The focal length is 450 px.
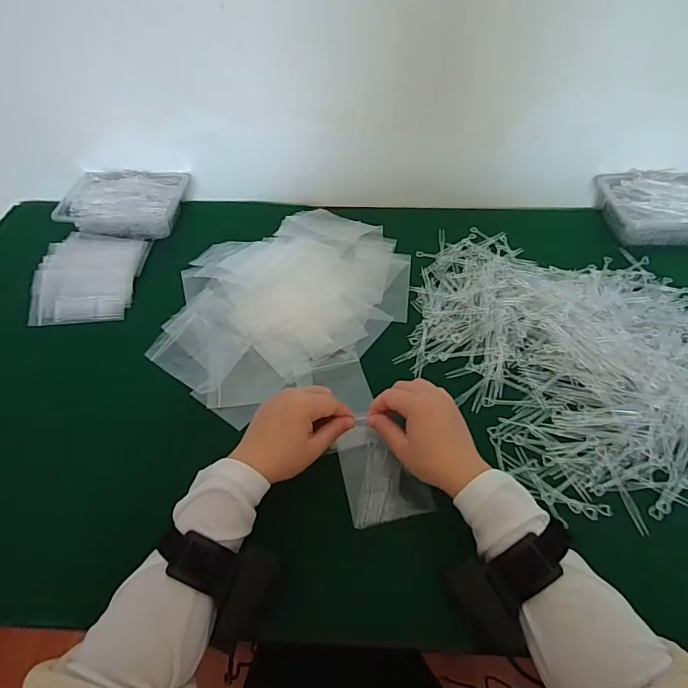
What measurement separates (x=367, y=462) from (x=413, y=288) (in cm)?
27.1

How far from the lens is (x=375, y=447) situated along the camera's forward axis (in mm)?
453

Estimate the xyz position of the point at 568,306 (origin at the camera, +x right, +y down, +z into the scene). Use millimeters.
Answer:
(282, -47, 566)

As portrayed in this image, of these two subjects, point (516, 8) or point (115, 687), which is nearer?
point (115, 687)

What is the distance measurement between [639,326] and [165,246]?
27.03 inches

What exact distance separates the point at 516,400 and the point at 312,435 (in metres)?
0.242

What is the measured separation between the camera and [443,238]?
69.2cm

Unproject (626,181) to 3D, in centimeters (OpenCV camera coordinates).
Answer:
(41.9, -24.1, 66.9)

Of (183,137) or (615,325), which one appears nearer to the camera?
(615,325)

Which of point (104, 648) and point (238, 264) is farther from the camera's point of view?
point (238, 264)

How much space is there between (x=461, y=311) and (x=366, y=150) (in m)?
0.393

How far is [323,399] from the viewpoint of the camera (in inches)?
16.61

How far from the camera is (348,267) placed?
0.629m

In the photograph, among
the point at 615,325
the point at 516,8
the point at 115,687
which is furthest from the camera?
the point at 516,8

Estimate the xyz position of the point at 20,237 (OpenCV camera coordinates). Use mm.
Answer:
(-506, -167, 706)

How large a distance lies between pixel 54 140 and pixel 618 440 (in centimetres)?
119.6

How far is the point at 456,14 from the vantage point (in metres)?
0.745

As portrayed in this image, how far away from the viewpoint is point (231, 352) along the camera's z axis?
53.6 cm

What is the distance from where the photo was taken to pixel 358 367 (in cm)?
54.2

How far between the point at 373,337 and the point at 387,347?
0.024 meters

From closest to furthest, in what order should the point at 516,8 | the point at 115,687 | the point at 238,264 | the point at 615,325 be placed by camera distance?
the point at 115,687 < the point at 615,325 < the point at 238,264 < the point at 516,8

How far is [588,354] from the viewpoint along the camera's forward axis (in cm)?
52.0

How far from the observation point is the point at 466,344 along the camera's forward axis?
55.8 centimetres
